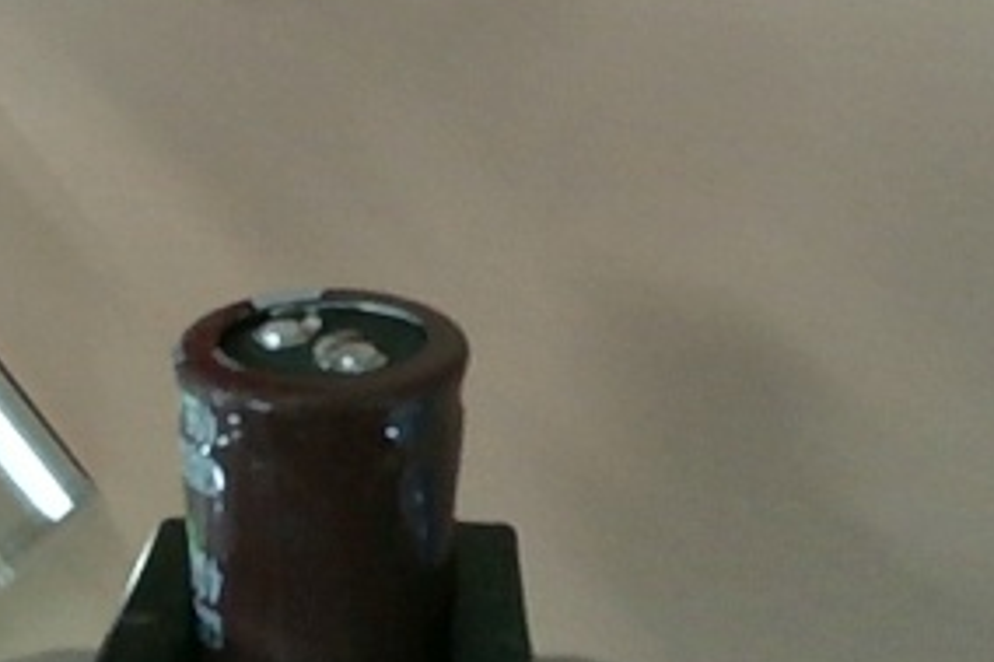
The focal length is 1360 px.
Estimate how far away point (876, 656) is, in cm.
22.0
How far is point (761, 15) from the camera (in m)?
0.20
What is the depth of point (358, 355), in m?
0.14
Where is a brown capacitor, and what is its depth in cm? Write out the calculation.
Position in the image: (316, 397)
Edges: (197, 614), (446, 614)
Apparent span = 446 − 197 = 249 px
True span ≈ 2.5 cm
Distance = focal length × true span ÷ apparent span = 1360 × 2.5 ÷ 249 = 13.7 cm
